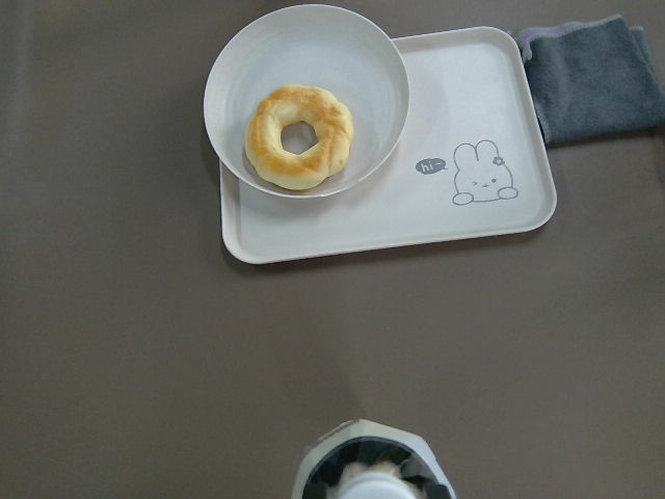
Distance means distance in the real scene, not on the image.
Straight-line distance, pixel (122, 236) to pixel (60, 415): 170 mm.
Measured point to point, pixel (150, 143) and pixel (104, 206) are 79 mm apart.
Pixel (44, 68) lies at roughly 539 mm from the camera.
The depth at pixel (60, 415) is 427 mm.
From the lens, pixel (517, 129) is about 461 mm away.
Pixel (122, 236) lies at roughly 471 mm from the camera.
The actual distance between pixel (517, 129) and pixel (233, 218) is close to 286 mm.
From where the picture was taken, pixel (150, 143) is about 498 mm away.
